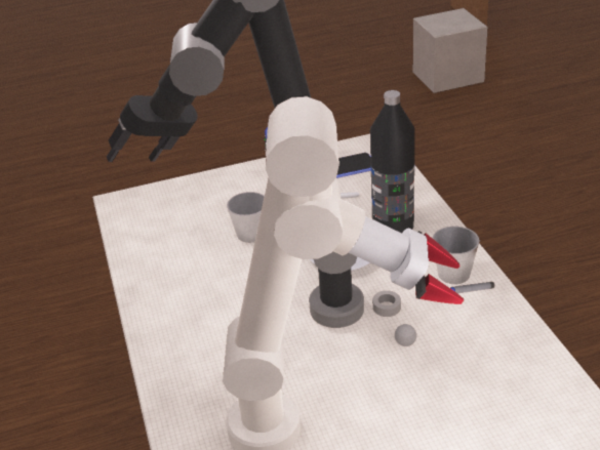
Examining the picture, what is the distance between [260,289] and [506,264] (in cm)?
164.5

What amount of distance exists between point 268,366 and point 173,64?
456 millimetres

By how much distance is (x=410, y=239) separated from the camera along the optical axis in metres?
1.225

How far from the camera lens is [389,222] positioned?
5.954ft

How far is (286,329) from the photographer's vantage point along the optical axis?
1.632 meters

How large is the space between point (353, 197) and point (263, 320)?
2.464 ft

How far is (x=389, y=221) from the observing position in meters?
1.813

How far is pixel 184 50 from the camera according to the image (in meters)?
1.240

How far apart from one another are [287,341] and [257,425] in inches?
9.72

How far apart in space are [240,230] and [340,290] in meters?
0.324

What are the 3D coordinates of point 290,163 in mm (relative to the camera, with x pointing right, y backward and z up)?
(-11, -1081, 75)

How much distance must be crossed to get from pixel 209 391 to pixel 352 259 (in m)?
0.334

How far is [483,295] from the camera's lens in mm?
1672

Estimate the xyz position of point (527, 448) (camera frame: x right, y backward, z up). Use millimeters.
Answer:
(353, -1380, -347)

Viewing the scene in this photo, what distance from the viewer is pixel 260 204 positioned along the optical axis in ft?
6.126

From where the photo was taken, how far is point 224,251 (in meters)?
1.835

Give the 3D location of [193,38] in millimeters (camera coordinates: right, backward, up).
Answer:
(-153, -1262, 268)

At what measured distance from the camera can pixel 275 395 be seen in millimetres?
1364
